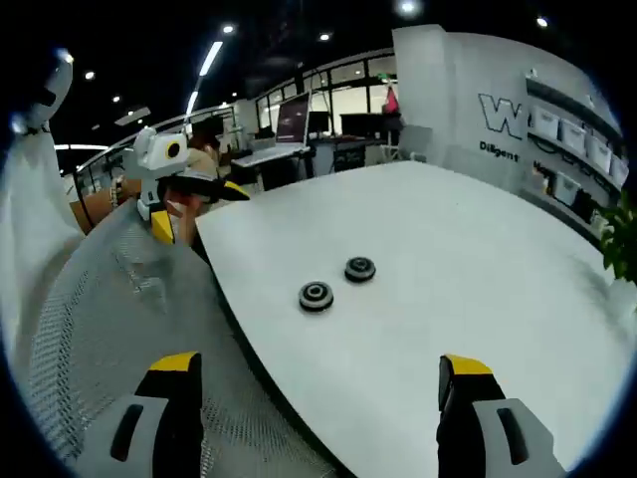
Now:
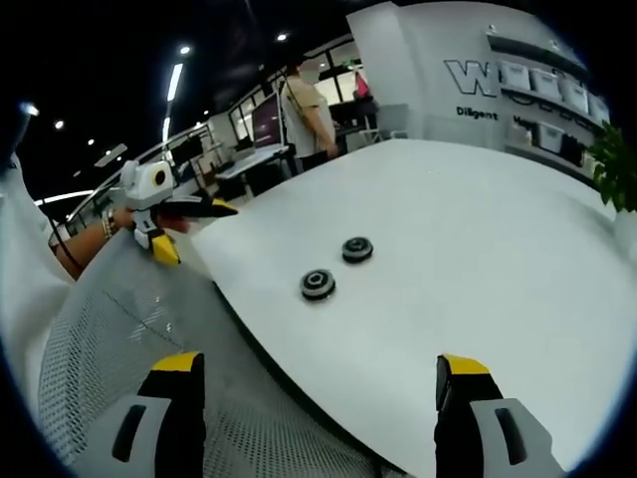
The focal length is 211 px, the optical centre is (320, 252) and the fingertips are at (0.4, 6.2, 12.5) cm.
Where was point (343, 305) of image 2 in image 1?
[339, 321]
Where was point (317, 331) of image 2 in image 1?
[311, 344]
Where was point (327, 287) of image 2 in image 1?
[326, 301]
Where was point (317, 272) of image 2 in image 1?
[317, 284]
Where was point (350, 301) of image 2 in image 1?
[347, 319]
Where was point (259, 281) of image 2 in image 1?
[258, 283]
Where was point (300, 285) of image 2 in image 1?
[298, 294]
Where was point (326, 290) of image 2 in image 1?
[324, 304]
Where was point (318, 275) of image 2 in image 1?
[317, 287]
